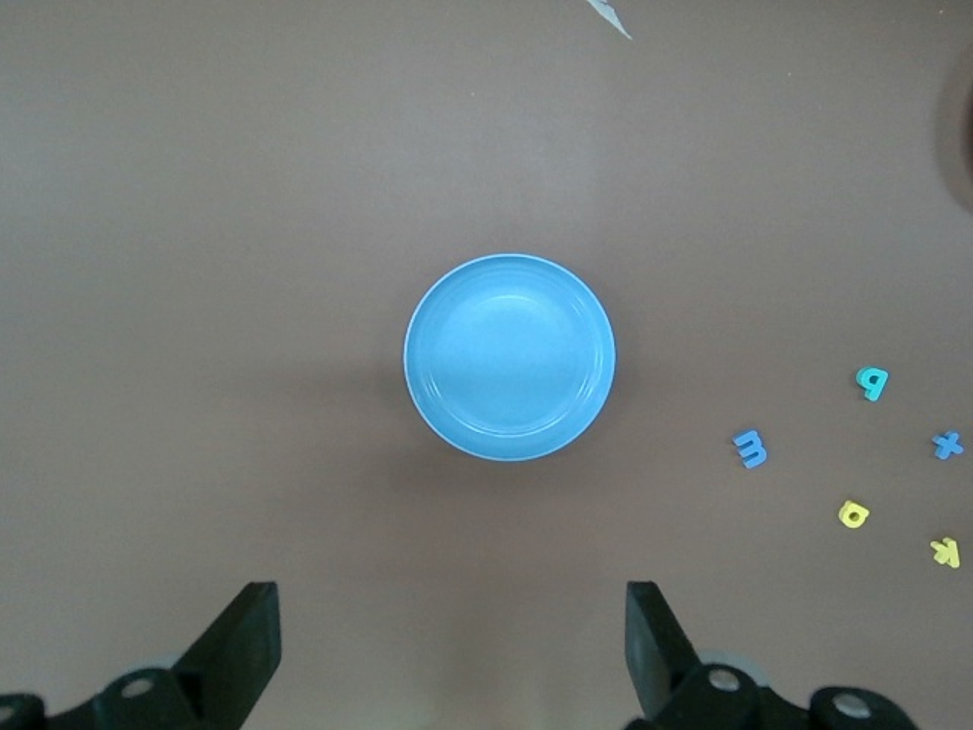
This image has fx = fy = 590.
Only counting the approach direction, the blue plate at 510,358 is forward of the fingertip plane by 411 mm.
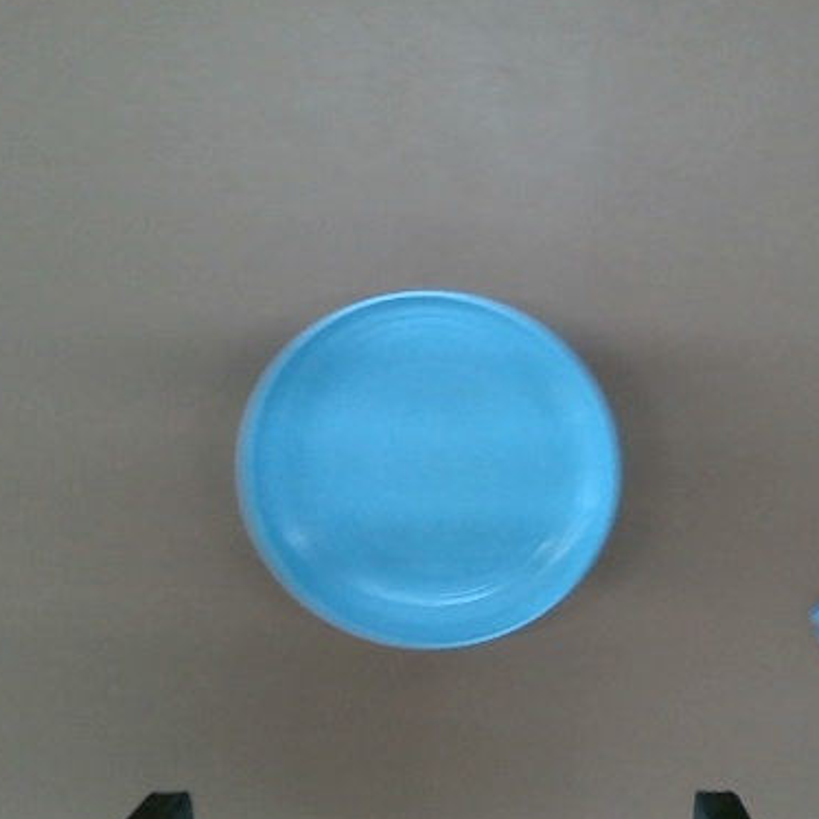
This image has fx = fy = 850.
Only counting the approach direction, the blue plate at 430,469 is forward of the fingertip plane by 308 mm.
